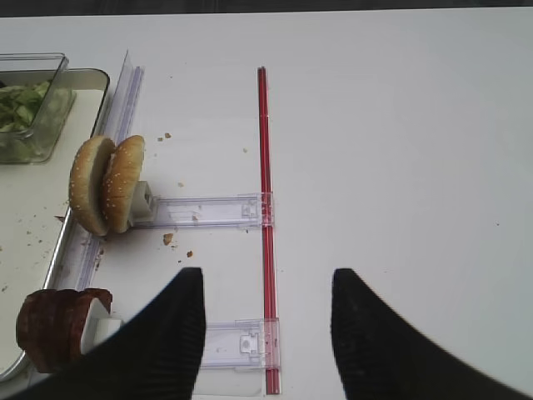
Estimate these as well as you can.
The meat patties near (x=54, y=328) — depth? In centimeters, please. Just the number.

27.6

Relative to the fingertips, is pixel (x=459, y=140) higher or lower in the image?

higher

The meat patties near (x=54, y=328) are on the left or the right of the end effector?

left

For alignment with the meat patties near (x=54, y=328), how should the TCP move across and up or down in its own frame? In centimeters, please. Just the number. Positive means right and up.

[-14.3, -12.1]

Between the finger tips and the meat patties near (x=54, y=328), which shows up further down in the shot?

the meat patties near (x=54, y=328)

